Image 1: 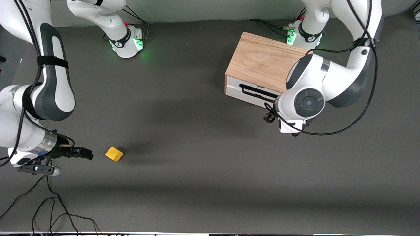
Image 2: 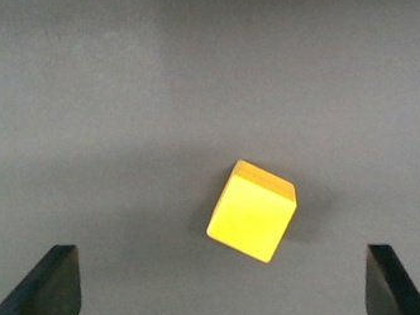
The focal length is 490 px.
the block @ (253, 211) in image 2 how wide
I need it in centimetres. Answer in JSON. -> {"result_cm": 5.2}
